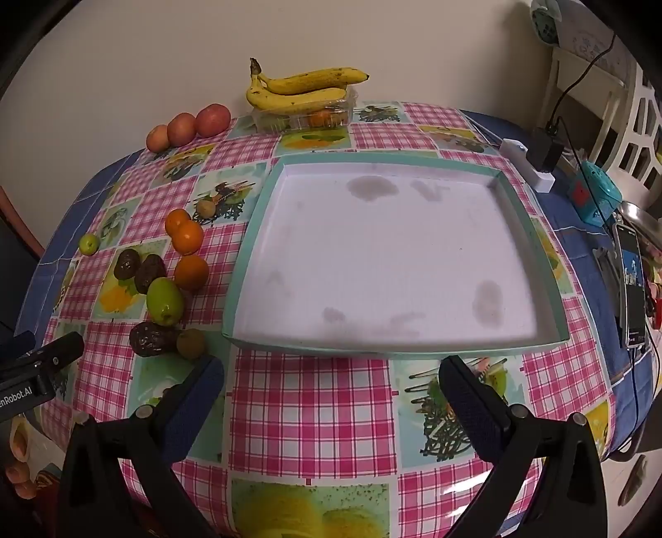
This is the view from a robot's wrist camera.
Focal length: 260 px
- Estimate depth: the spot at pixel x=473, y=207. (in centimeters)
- Approximately 25.6 cm.
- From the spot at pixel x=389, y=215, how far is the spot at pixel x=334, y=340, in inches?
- Close to 5.6 in.
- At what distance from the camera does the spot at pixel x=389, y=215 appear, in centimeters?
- Estimated at 25.4 cm.
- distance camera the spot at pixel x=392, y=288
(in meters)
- Around 0.211 m.
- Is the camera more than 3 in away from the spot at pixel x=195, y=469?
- Yes.
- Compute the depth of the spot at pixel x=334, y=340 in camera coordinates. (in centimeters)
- Approximately 19.3 cm.
